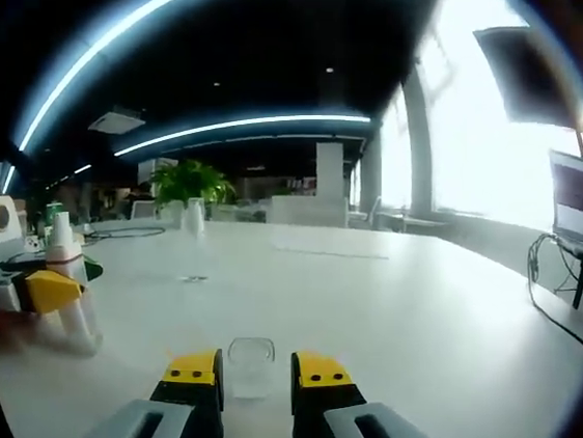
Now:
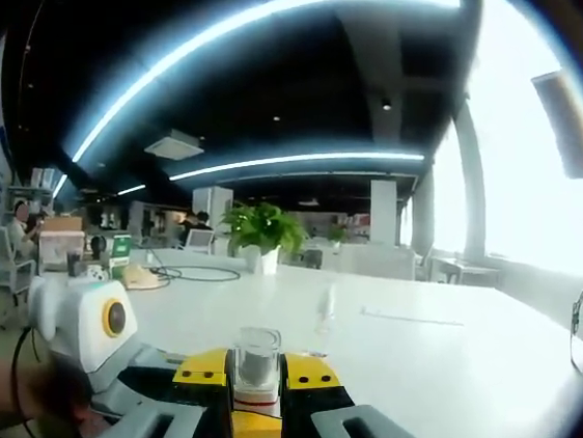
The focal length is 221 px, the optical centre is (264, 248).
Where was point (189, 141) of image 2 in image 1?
[131, 114]
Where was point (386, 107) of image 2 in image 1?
[329, 69]
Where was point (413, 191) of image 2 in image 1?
[361, 153]
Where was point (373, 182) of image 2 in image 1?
[319, 144]
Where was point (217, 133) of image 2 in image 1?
[158, 104]
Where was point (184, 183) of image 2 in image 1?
[128, 157]
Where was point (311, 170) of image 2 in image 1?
[255, 135]
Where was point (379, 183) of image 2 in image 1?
[324, 145]
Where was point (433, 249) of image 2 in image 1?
[379, 206]
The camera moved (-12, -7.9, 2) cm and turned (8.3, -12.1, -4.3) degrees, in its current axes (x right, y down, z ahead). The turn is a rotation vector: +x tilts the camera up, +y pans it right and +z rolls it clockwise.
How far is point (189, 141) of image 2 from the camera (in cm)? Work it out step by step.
In image 1: (131, 114)
Lens distortion: too large to triangulate
Depth: about 337.5 cm
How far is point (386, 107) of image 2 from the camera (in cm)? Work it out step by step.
In image 1: (329, 69)
Lens distortion: too large to triangulate
Depth: about 209.3 cm
